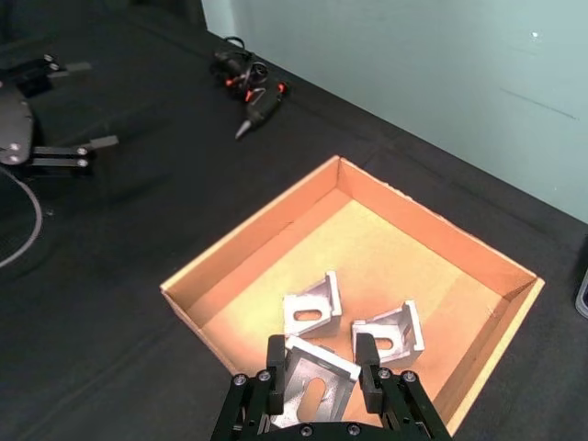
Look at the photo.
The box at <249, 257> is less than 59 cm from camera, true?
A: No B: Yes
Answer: B
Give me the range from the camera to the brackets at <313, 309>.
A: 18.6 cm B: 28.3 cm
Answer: B
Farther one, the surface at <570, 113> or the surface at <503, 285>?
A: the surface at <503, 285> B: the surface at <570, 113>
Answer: B
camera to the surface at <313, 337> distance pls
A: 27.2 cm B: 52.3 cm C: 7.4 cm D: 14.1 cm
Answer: A
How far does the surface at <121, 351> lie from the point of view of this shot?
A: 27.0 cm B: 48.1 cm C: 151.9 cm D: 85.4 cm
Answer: A
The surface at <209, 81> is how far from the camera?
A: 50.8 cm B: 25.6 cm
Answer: A
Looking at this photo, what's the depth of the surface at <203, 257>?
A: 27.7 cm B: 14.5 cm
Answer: A
